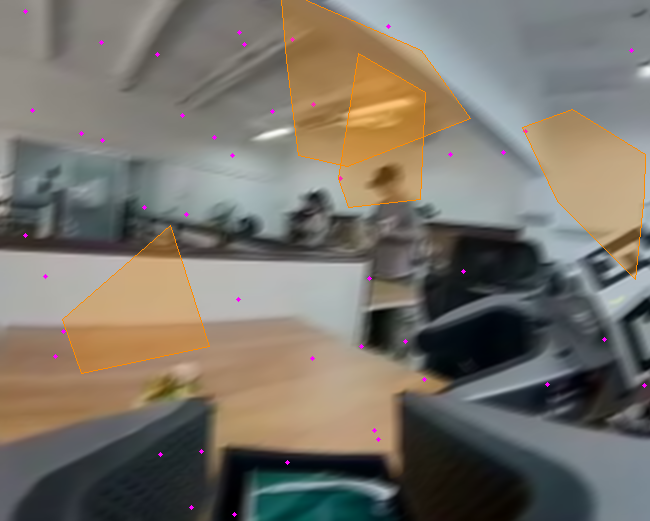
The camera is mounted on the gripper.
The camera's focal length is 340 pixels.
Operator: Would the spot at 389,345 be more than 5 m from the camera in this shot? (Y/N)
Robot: N
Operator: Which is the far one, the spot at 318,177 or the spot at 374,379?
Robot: the spot at 318,177
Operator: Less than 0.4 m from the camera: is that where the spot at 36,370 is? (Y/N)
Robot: N
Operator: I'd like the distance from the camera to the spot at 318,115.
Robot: 5.13 m
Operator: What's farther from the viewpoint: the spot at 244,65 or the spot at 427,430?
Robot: the spot at 244,65
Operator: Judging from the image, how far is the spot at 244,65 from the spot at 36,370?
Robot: 4.76 m
